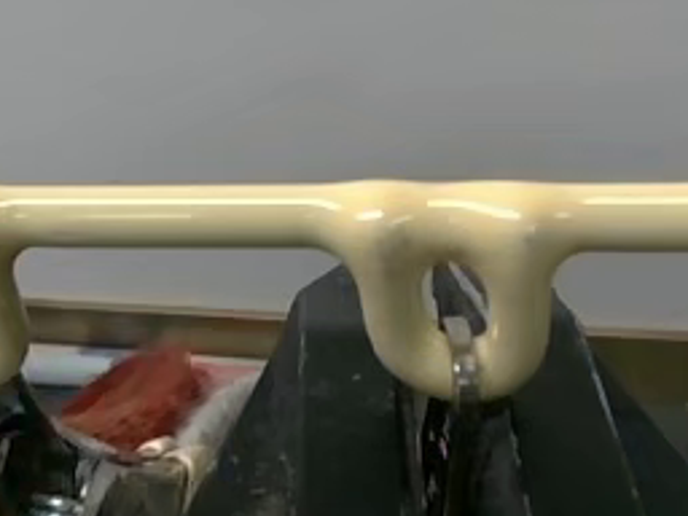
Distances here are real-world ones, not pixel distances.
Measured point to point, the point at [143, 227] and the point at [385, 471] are 25 millimetres apart.
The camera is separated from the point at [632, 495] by 68 millimetres.
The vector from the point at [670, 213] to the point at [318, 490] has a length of 28 millimetres.
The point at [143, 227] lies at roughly 76 millimetres from the camera.
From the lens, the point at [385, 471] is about 68 millimetres away.
